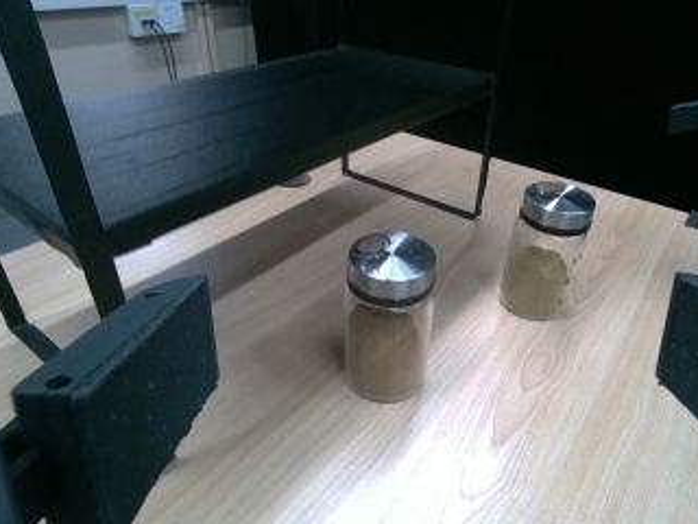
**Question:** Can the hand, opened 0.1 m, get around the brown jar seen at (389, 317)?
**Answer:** Yes.

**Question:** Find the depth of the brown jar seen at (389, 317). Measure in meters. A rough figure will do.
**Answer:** 0.36

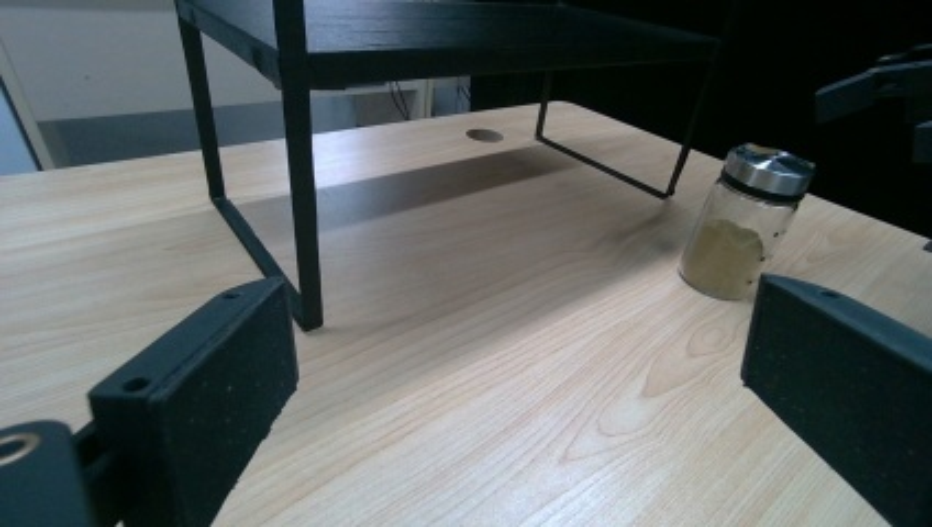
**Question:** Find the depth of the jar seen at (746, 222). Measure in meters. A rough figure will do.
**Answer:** 0.42

